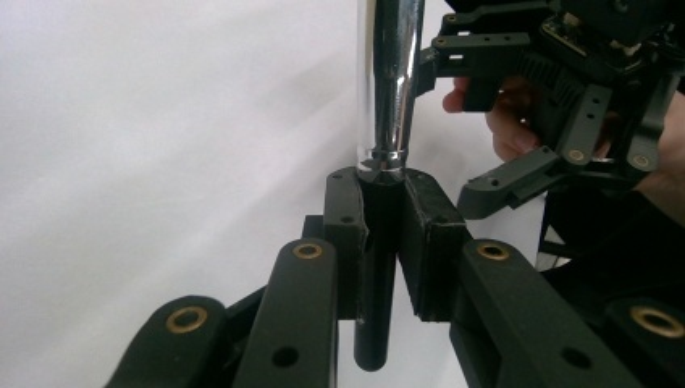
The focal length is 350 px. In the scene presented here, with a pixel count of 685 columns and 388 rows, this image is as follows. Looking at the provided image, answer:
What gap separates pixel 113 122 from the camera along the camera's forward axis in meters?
0.161

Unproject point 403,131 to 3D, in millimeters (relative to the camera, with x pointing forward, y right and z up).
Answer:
(93, 16, 16)

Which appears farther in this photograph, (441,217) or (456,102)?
(456,102)

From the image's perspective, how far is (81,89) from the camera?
0.523 ft

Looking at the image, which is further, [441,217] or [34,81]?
[34,81]

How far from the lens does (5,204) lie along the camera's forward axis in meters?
0.128

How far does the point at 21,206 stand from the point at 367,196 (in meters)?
0.131

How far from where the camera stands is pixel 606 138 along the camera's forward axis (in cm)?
16.8

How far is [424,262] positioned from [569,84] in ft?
0.469

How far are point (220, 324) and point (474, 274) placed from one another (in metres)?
0.047

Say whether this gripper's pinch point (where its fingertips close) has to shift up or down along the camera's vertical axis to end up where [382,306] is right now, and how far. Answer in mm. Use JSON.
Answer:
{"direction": "down", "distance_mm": 34}

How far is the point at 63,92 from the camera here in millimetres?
155

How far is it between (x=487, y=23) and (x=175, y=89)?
17.4 cm

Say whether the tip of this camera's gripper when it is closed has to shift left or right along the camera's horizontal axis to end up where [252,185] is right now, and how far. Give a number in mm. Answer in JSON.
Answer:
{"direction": "left", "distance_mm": 58}

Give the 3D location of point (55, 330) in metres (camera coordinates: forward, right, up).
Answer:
(0.121, -0.100, -0.047)

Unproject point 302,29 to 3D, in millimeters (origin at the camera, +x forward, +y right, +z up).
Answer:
(266, -30, 125)

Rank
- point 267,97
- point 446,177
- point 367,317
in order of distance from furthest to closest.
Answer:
1. point 446,177
2. point 267,97
3. point 367,317

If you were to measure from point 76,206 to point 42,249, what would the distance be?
2.0 cm

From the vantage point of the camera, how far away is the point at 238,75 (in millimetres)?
214

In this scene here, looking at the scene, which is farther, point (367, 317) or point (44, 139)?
point (44, 139)

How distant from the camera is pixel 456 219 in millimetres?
79

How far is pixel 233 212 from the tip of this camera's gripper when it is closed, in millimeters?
90

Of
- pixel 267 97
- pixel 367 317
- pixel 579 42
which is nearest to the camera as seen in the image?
pixel 367 317

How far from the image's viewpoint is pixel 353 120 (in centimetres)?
25.4

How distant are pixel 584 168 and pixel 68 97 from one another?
0.226 meters

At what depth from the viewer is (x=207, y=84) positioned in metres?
0.198

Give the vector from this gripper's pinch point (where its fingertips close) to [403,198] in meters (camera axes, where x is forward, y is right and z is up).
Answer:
(-0.015, 0.007, 0.001)
